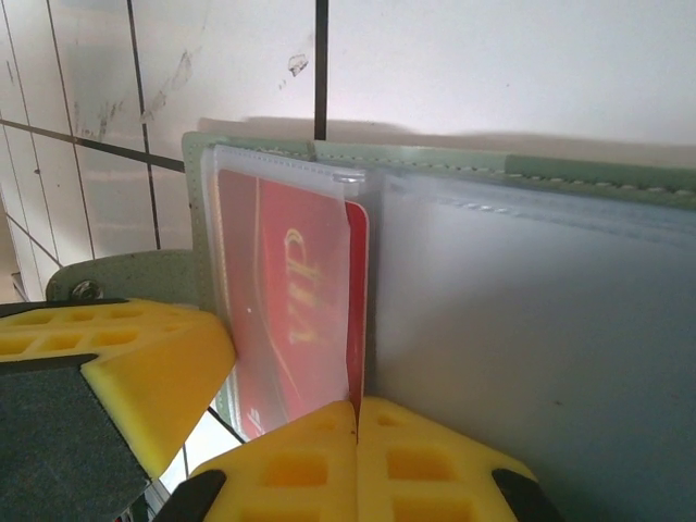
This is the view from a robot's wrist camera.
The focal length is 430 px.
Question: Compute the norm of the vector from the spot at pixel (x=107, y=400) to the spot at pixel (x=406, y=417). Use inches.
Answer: 3 in

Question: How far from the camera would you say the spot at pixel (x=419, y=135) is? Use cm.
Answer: 8 cm

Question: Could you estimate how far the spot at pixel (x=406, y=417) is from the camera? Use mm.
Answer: 81 mm

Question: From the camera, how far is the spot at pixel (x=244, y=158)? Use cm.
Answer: 10 cm

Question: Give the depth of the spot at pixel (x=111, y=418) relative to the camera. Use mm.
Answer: 99 mm

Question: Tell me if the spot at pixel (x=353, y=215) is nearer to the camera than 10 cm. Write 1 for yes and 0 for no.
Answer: 1

